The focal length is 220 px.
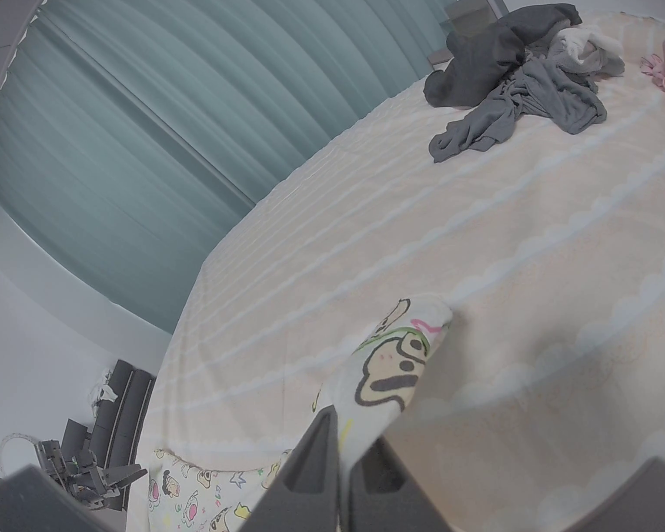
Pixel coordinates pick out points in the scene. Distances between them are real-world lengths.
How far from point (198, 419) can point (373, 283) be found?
35.2 cm

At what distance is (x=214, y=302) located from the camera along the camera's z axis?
1.874 ft

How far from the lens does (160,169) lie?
1096mm

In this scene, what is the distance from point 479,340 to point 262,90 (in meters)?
1.340

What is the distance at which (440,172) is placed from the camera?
276mm

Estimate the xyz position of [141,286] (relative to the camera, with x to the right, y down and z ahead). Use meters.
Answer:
(-1.639, 0.133, 1.570)

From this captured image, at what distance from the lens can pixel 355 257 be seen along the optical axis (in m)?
0.279

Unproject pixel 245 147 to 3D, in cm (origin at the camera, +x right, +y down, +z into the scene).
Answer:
(-47.1, -65.6, 112.8)

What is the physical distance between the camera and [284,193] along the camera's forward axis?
800 millimetres

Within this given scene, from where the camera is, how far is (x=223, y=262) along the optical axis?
79.3 centimetres

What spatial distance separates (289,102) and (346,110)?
0.300 metres

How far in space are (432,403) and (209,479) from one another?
0.858 ft

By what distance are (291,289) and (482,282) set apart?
256 millimetres

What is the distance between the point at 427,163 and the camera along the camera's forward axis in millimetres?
311

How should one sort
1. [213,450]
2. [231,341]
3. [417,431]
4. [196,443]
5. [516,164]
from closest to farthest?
1. [417,431]
2. [516,164]
3. [213,450]
4. [196,443]
5. [231,341]

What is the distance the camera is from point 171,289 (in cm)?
165.8

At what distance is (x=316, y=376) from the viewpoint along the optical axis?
0.200 meters

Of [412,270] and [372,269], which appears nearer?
[412,270]

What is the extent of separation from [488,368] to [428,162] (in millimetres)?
299

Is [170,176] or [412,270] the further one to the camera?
[170,176]

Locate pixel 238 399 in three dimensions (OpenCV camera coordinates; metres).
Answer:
(-0.125, 0.172, 0.252)

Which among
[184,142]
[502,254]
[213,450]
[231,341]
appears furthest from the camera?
[184,142]

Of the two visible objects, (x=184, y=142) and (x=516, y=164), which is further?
(x=184, y=142)
